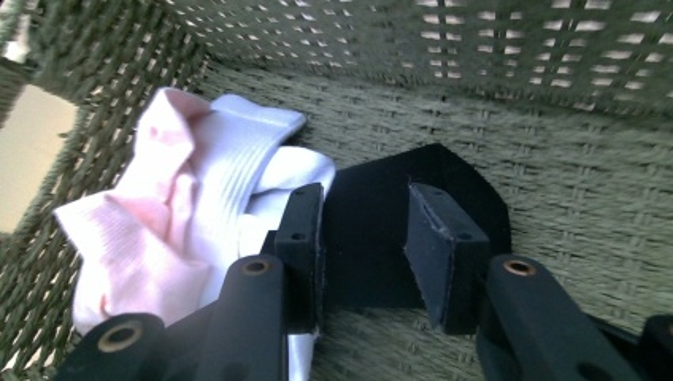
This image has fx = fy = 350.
What is the depth value of the pink sock seen at (130, 230)? Use a full sentence.
The pink sock seen at (130, 230) is at a depth of 160mm.
At what distance from the camera does the white sock seen at (254, 150) appear? Use a full sentence.
The camera sees the white sock seen at (254, 150) at a depth of 193mm.
Please report the distance between the lens and the black sock seen at (456, 180). Use a full sentence.
From the viewpoint of this photo, the black sock seen at (456, 180) is 163mm away.
Say which is nearer to the lens: point (430, 26) or point (149, 354). Use a full sentence.
Looking at point (430, 26) and point (149, 354), the camera sits closer to point (149, 354).
Looking at this photo, what's the depth of point (335, 100)? Use a full sentence.
From the lens, point (335, 100) is about 221mm away.
Checking: how far is point (561, 115) from my camera right now? Use a full sentence.
In camera coordinates, point (561, 115) has a depth of 171mm.
